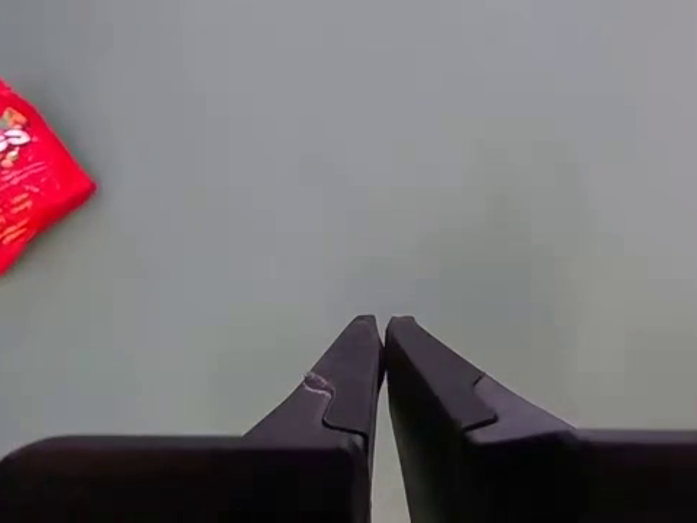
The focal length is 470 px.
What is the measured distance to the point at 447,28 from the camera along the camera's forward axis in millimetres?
196

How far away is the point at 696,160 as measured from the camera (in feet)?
0.610

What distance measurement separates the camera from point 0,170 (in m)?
0.184

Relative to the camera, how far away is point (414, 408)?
80 millimetres

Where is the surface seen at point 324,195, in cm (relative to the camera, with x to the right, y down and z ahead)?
(-1.0, -2.7, 19.4)

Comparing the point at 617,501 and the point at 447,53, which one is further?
the point at 447,53

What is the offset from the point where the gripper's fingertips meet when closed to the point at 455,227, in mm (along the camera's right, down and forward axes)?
(33, -33, 81)

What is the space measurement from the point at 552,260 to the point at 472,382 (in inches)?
5.13

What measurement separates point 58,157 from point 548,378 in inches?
8.36

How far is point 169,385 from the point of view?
193mm

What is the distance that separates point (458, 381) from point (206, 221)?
0.149 meters

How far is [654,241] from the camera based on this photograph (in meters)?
0.185

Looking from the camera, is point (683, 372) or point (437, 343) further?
point (683, 372)

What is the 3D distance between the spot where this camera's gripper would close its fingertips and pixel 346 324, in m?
0.082

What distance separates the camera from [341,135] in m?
0.196

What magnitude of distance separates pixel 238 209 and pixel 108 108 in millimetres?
74

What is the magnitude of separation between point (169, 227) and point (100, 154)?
0.146 feet

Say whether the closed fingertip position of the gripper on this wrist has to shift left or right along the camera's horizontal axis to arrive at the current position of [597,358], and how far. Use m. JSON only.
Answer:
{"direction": "right", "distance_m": 0.086}

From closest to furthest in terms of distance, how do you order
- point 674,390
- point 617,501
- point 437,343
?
point 617,501 < point 437,343 < point 674,390

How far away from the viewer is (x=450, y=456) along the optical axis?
0.214ft

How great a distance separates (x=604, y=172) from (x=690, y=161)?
1.31 inches

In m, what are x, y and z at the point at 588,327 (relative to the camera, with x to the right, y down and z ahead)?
(0.093, 0.026, 0.184)

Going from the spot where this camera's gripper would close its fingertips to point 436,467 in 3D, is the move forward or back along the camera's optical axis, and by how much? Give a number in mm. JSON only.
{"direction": "back", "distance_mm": 38}

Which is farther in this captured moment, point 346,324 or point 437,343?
point 346,324

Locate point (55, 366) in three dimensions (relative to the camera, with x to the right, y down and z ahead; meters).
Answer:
(-0.123, 0.044, 0.196)

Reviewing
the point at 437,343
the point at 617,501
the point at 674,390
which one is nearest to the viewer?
the point at 617,501

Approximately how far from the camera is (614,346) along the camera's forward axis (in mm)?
183
